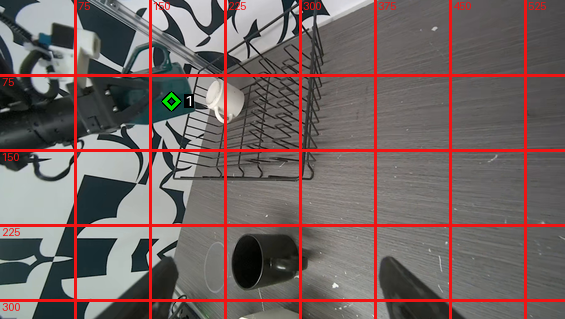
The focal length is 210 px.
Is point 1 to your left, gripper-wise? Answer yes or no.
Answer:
yes
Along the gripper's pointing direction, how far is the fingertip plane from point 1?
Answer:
0.267 m
